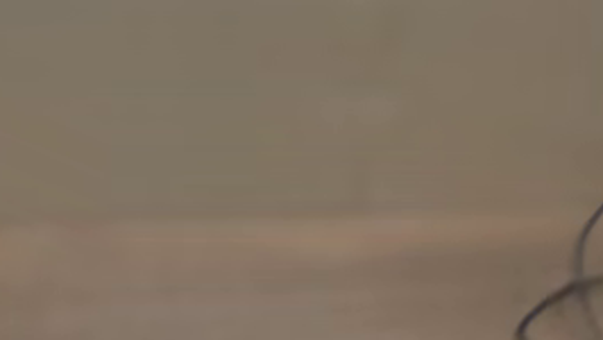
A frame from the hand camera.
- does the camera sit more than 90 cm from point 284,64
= no
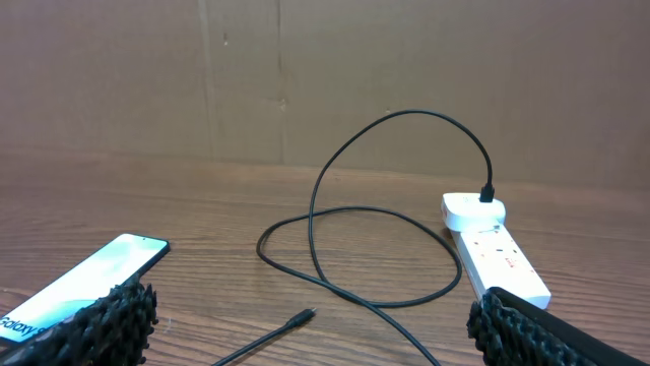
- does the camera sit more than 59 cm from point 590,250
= no
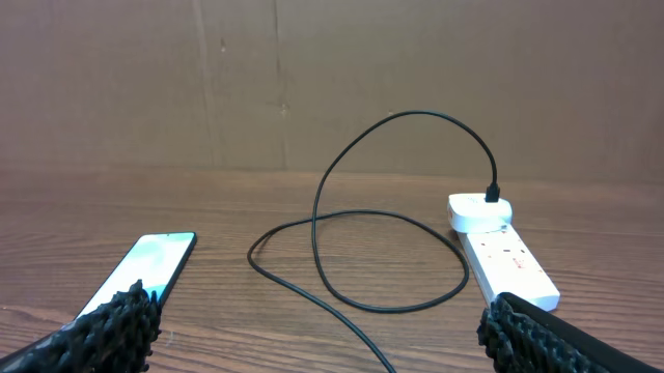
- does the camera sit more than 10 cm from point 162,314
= yes
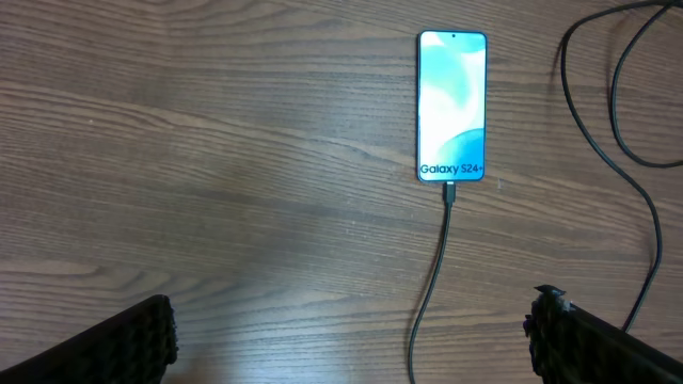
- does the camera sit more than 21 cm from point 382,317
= yes
